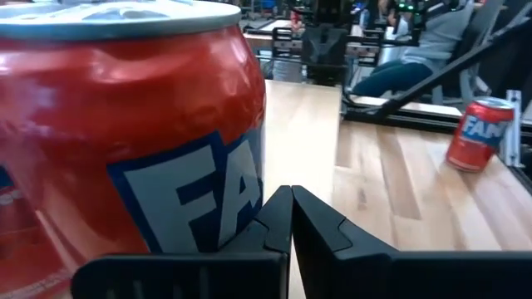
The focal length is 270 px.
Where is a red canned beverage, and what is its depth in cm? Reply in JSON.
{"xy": [488, 115], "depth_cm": 42.5}
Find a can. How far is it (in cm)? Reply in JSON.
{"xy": [131, 81], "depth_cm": 5.7}
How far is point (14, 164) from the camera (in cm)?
6.2
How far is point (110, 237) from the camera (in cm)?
6.8
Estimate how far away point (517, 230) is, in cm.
36.4
